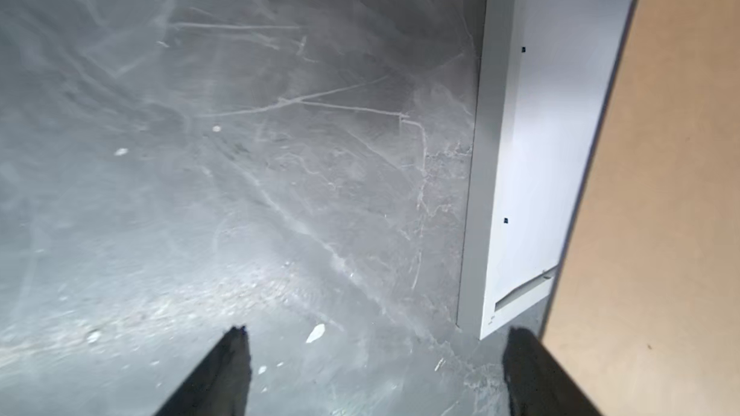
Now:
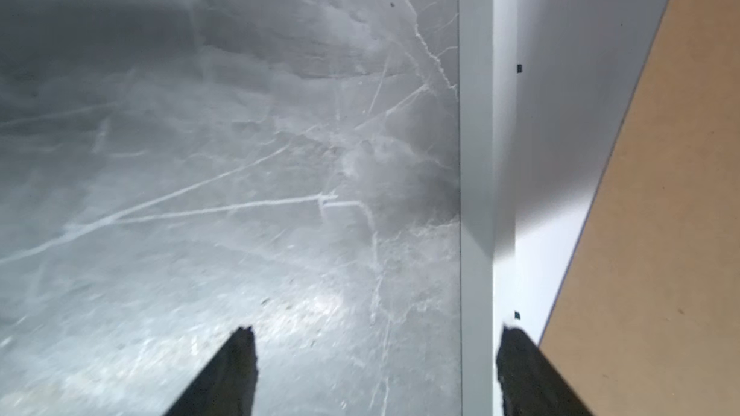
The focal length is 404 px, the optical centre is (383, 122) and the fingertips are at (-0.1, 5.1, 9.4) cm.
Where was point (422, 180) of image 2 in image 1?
[455, 118]
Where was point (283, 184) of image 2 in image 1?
[383, 101]
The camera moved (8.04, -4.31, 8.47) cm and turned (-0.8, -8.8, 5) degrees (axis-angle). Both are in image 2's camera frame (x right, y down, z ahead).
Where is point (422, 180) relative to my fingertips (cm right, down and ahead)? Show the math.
In image 1: (455, 118)
Lens distortion: small
With the camera's turn undone = (455, 118) rotated by (0.8, 8.8, -5) degrees = (520, 103)
Parallax in x = 520 - 422 = 98 px
Pixels from centre = 520 - 383 = 137 px
Depth = (focal length * move right - pixels from centre * move ahead) / parallax = (404 * 8.04 - 137 * 8.47) / 98 = (3248.16 - 1160.39) / 98 = 2087.77 / 98 = 21.3 cm
Right of the camera ~ 2.1 cm
Down from the camera ~ 2.8 cm
Offset = (right, down, depth) - fingertips = (2.1, 2.8, 21.3) - (-0.1, 5.1, 9.4) = (2.2, -2.3, 11.9) cm
Between the fingers? no
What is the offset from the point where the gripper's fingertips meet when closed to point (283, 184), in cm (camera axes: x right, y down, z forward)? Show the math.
In image 1: (383, 101)
Lens distortion: small
With the camera's turn undone = (383, 101) rotated by (0.8, 8.8, -5) degrees = (443, 92)
Parallax in x = 443 - 283 = 160 px
Pixels from centre = 443 - 383 = 60 px
Depth = (focal length * move right - pixels from centre * move ahead) / parallax = (404 * 8.04 - 60 * 8.47) / 160 = (3248.16 - 508.2) / 160 = 2739.96 / 160 = 17.1 cm
Right of the camera = (x - centre x) * depth / focal length = (283 - 383) * 17.1 / 404 = -4.2 cm
Down from the camera = (y - centre y) * depth / focal length = (184 - 122) * 17.1 / 404 = 2.6 cm
Offset = (right, down, depth) - fingertips = (-4.2, 2.6, 17.1) - (-0.1, 5.1, 9.4) = (-4.1, -2.5, 7.7) cm
Between the fingers? no
